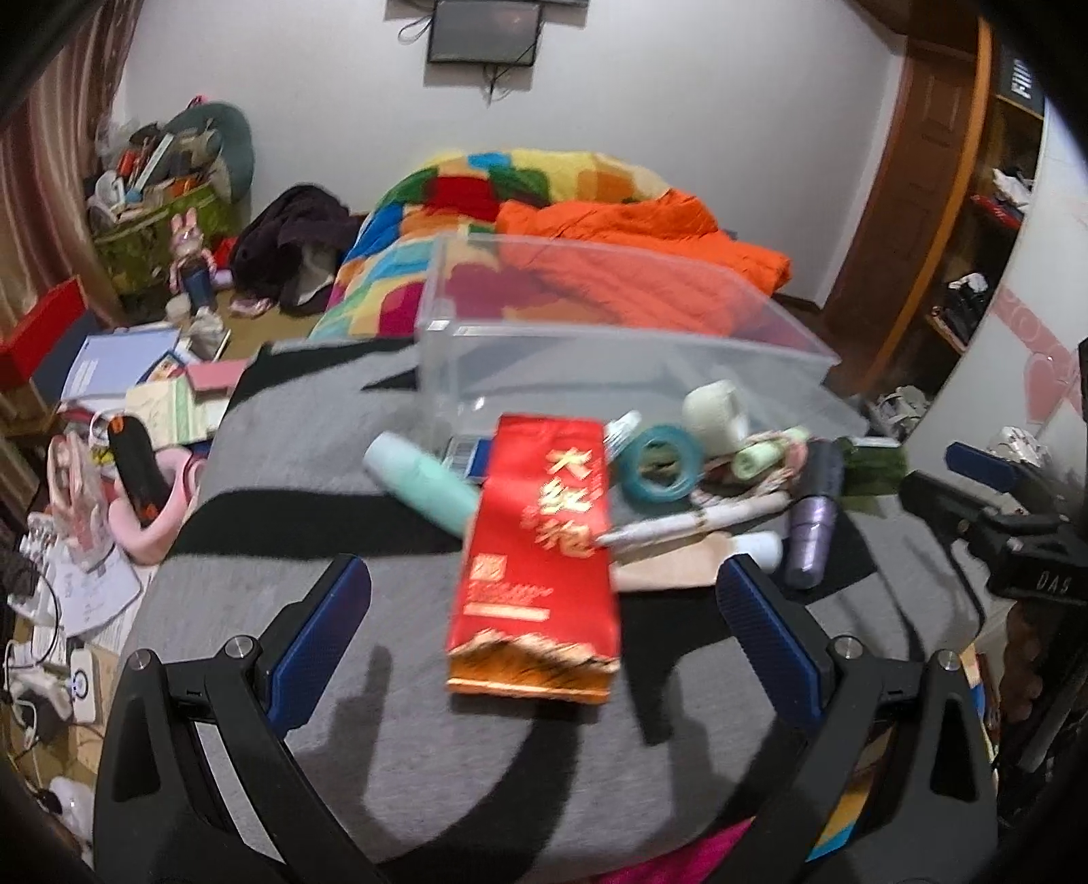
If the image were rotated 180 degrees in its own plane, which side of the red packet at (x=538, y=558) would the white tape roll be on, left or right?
left

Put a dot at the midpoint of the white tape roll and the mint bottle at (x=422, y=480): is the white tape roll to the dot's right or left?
right

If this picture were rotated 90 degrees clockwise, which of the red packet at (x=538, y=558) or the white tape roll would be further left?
the red packet

